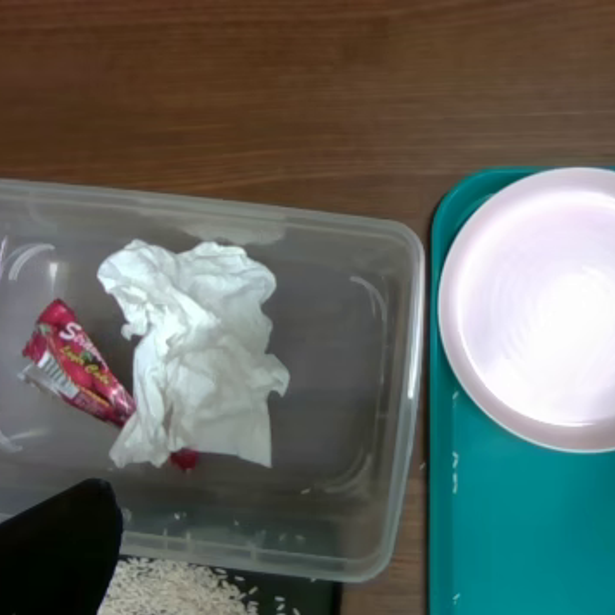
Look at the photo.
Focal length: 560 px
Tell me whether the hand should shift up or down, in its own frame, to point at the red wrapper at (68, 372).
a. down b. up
a
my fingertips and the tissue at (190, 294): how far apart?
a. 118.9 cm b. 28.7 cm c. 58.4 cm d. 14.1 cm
b
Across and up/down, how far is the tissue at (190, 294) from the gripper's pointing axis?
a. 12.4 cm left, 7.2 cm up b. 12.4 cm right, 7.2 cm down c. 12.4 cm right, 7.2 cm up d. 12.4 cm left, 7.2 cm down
d
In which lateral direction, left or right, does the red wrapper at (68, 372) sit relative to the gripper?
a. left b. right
a
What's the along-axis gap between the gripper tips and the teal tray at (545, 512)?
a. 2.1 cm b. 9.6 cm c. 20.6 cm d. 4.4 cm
c
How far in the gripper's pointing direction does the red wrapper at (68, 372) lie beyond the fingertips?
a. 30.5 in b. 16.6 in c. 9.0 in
c
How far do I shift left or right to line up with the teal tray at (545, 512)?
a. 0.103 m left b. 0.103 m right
b
